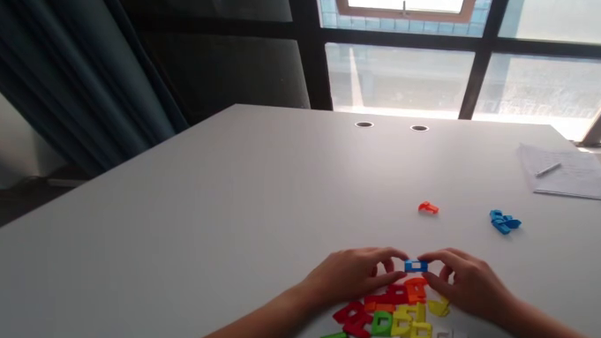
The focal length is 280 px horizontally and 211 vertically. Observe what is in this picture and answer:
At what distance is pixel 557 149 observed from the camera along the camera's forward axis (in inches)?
26.16

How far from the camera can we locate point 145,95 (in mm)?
1783

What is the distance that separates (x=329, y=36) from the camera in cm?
144.6

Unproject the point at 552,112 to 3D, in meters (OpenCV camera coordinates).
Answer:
(1.381, -0.468, 1.300)

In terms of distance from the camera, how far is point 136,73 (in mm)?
1718

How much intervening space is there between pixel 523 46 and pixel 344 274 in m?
1.608

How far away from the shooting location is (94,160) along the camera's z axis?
83.79 inches

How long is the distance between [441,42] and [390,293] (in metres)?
1.476

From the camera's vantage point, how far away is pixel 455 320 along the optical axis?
275 mm

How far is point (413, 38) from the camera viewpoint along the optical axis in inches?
52.45

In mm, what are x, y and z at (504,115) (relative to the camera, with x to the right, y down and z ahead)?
(1120, -436, 1396)

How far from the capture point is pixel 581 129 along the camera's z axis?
1.299 m

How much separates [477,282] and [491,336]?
90 mm

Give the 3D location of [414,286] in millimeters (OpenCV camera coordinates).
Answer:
(153, 222, 339)

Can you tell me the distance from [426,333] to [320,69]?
5.228ft

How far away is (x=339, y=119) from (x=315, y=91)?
2.424ft

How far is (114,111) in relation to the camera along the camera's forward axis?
1.809 m

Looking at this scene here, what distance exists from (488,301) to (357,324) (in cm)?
17.1
